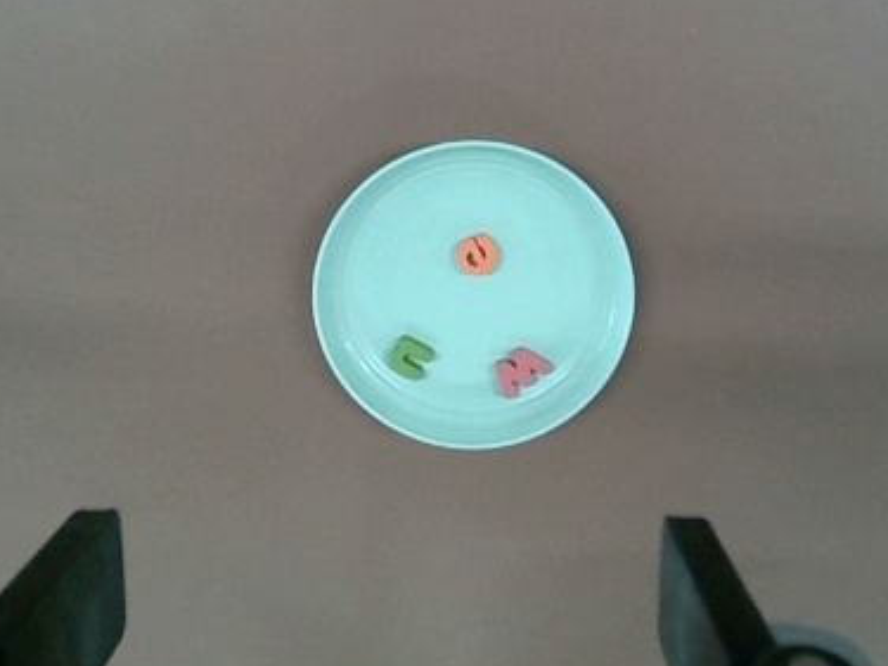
<question>Based on this wrist cam shot, is the blue plate at (x=394, y=280) left of where the TCP is now?</question>
<answer>yes</answer>
